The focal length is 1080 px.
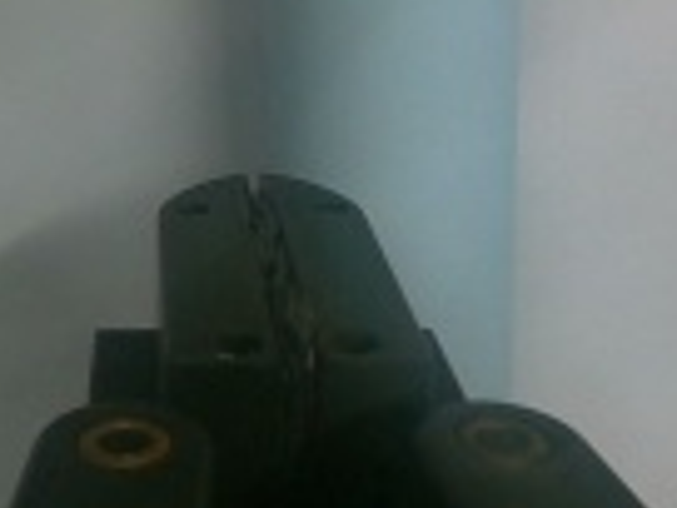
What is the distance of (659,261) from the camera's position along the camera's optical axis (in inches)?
5.55

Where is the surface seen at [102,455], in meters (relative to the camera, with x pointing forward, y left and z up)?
(0.070, 0.016, -0.013)

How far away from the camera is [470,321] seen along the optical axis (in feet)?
0.362

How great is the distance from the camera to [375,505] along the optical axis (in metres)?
0.081

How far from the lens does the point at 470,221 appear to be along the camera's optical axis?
0.111 meters

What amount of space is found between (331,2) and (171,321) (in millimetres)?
43

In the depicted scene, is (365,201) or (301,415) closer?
(301,415)

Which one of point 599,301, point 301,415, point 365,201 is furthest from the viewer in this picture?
point 599,301

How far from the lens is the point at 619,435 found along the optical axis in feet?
0.442

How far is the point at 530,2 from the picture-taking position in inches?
5.74

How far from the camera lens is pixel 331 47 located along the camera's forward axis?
110 millimetres

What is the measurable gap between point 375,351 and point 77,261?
5.6 centimetres

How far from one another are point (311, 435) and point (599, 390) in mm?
64

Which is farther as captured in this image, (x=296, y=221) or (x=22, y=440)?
(x=22, y=440)

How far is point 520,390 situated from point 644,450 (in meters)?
0.017

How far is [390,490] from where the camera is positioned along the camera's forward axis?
78mm

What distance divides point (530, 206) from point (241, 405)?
70mm

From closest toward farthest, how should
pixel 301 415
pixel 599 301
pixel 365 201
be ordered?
pixel 301 415 → pixel 365 201 → pixel 599 301

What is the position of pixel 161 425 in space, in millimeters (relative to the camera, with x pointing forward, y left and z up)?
(73, 12, -12)

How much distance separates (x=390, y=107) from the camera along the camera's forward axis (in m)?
0.109

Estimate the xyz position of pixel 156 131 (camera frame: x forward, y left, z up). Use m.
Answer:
(0.132, 0.023, 0.015)

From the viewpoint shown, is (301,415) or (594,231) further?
(594,231)
